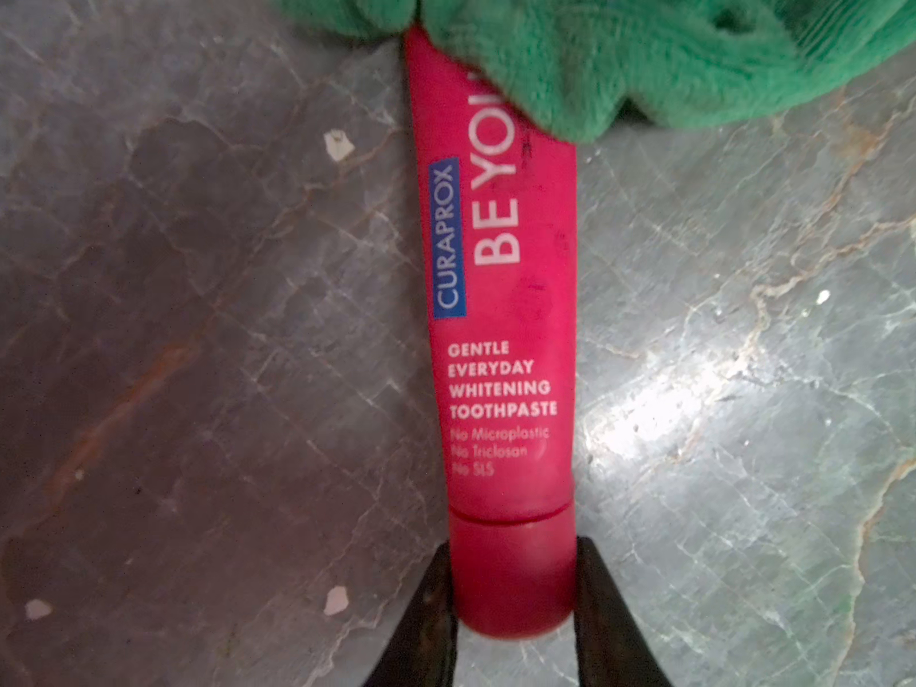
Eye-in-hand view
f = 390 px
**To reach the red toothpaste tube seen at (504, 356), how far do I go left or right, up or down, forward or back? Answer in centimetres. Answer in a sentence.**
The fingertips need to go 0.2 centimeters to the left, 5.0 centimeters up and 0.7 centimeters forward.

